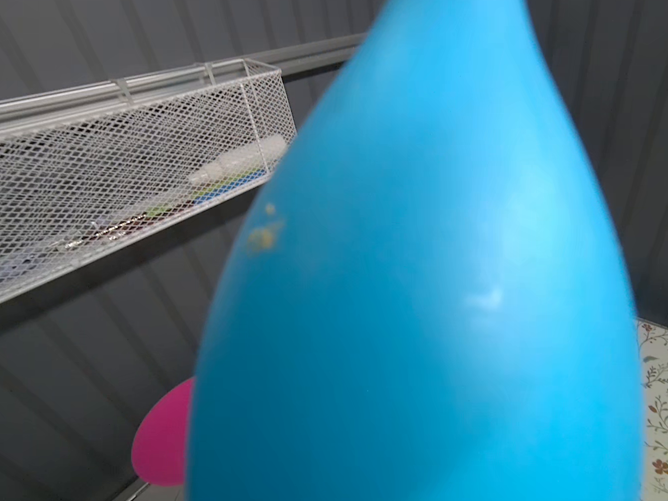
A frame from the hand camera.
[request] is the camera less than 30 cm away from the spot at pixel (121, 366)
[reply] Nope.
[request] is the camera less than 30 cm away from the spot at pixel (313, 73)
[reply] Nope.
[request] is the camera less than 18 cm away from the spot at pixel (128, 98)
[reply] Nope.
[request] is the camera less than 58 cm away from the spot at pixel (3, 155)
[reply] Yep.
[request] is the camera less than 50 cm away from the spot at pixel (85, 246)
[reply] Yep.
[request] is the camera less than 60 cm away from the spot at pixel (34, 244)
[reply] Yep.
